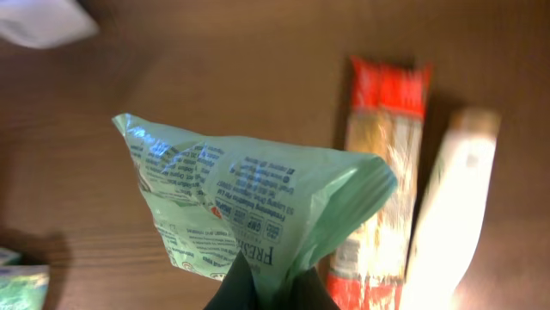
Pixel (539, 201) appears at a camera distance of 0.334 m.
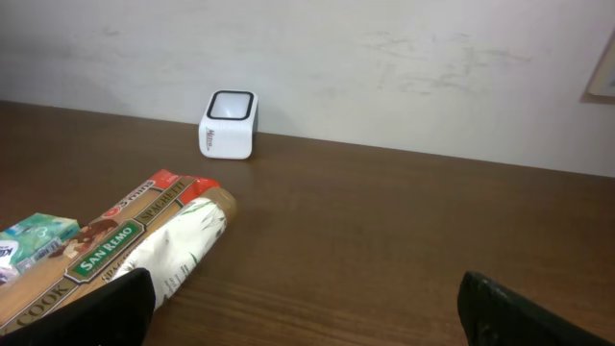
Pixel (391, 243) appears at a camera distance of 0.374 m.
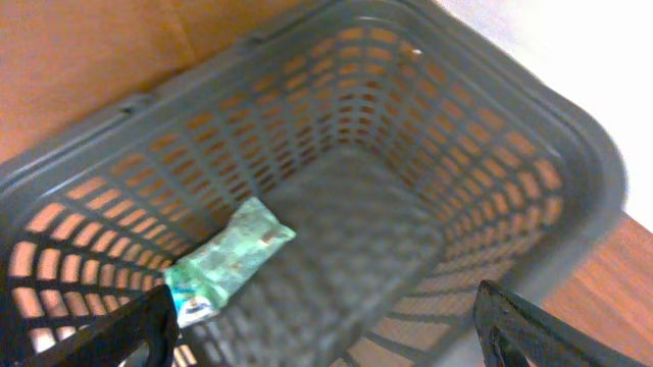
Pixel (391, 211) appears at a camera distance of 0.485 m.
